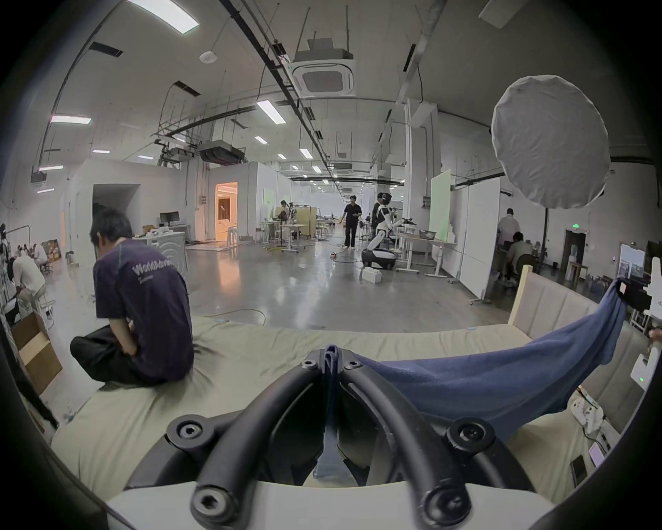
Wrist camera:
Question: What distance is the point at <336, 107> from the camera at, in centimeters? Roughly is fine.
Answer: ~510 cm

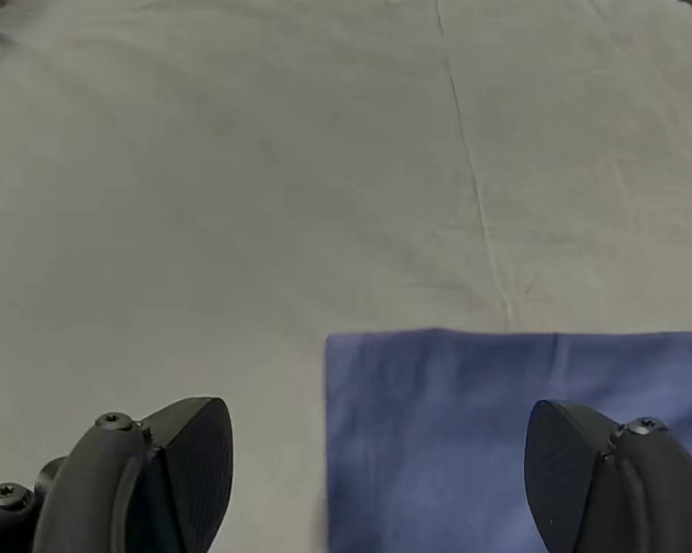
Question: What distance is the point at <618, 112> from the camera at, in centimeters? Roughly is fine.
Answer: ~28 cm

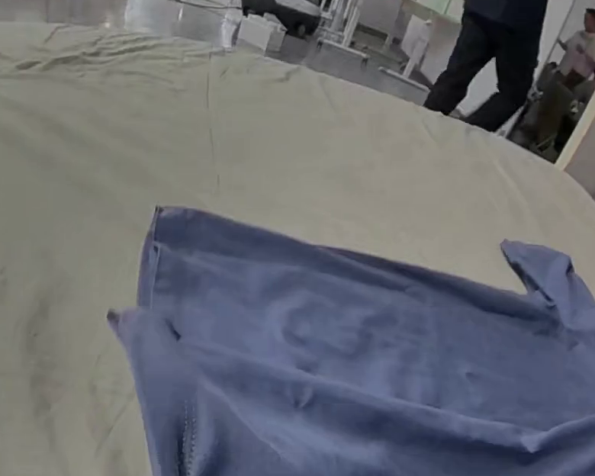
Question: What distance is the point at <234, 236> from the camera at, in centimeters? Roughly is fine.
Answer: ~35 cm

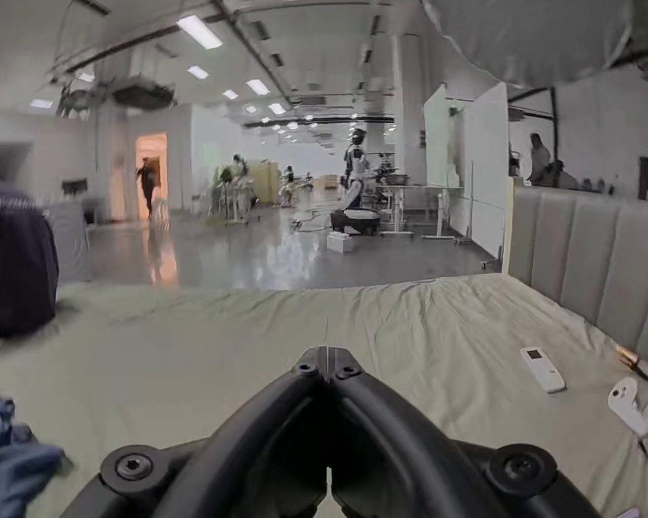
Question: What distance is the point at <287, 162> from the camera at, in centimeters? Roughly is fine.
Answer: ~653 cm

